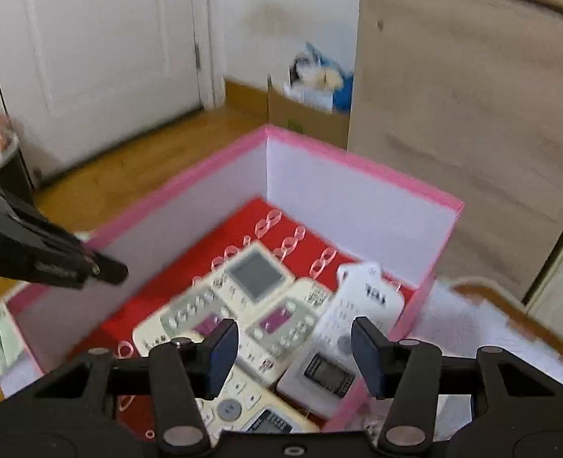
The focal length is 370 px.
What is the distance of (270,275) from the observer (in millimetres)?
329

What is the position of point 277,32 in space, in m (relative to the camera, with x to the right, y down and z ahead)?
(-0.017, -0.699, 1.208)

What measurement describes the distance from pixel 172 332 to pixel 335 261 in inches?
6.63

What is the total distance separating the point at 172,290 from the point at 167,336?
0.05 metres

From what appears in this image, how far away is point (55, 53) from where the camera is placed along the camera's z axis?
0.94 meters

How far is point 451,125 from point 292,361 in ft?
1.60

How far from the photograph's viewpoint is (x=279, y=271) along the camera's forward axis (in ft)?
1.09

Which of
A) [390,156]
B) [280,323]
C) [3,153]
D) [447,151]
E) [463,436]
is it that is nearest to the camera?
[463,436]

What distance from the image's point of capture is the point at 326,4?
1016 millimetres

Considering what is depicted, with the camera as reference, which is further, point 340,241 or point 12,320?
point 340,241

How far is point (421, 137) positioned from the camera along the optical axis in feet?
2.04

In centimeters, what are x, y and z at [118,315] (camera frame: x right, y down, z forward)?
(-14.0, 7.2, 29.2)

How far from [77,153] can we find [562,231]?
1402 millimetres

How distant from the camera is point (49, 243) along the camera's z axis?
0.18m

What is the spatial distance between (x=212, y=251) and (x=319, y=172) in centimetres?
12.7

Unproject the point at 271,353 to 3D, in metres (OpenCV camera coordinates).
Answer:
(-0.008, 0.093, 0.272)

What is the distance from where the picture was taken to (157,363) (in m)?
0.08

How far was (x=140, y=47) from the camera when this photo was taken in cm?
117.7

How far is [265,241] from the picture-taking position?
0.37 meters

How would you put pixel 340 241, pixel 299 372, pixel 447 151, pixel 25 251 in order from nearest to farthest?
1. pixel 25 251
2. pixel 299 372
3. pixel 340 241
4. pixel 447 151

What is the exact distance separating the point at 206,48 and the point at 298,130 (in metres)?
0.70

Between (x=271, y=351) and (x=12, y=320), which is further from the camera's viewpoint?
(x=271, y=351)
